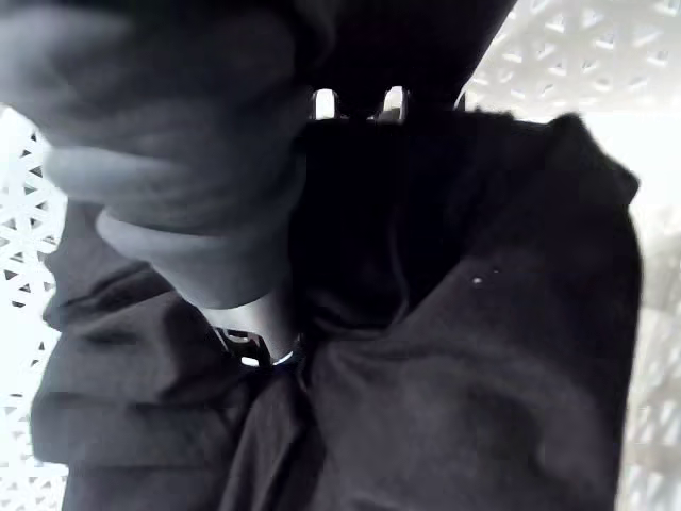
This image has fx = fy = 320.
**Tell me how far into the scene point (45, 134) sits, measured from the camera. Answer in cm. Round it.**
4 centimeters.

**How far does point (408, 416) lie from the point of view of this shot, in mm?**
73 millimeters.

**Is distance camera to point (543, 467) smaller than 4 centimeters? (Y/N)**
N.

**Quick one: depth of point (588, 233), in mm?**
80 millimeters.

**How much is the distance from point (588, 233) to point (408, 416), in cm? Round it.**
6 centimeters.

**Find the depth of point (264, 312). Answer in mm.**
76 millimeters.

